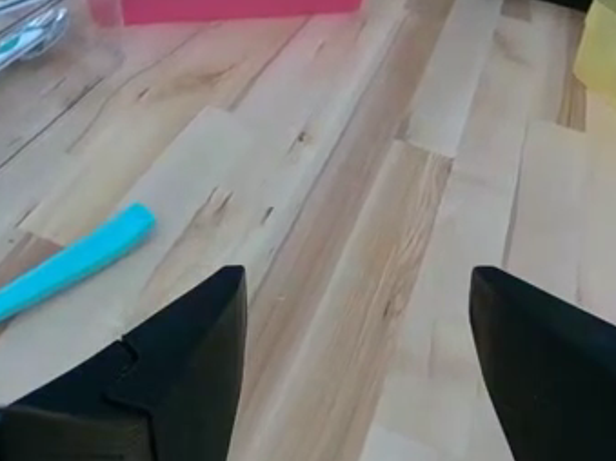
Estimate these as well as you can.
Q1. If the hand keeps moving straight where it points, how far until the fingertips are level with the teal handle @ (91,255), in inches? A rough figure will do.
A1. Around 7 in to go.

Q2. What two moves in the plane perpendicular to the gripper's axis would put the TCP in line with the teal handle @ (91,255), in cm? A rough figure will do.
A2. It's 12 cm left and 8 cm down in the gripper's frame.

